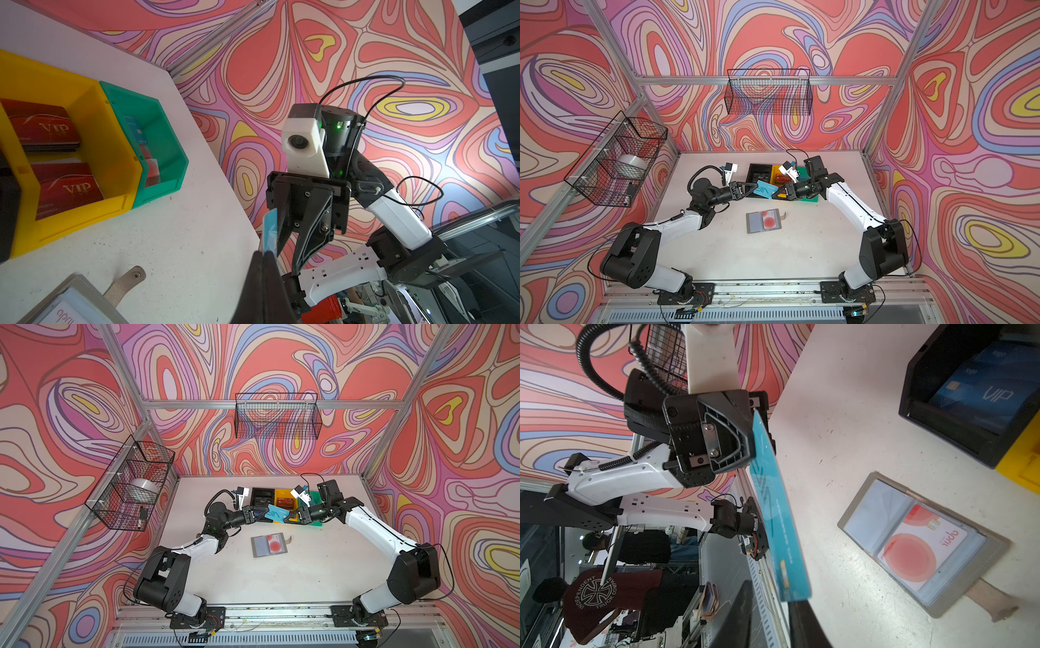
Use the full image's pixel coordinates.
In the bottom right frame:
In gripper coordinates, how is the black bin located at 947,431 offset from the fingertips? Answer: Right by 8.0 inches, up by 1.9 inches and forward by 5.7 inches
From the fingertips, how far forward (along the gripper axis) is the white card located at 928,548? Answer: About 3.8 inches
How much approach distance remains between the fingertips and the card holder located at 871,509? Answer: About 6.8 inches
